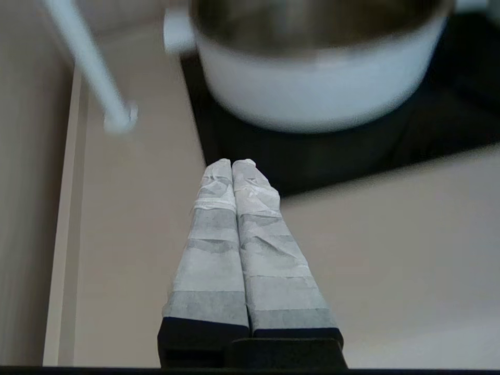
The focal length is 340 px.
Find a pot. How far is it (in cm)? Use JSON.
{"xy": [314, 63], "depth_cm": 36.3}
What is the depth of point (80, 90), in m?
0.547
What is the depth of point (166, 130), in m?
0.479
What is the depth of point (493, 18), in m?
0.479
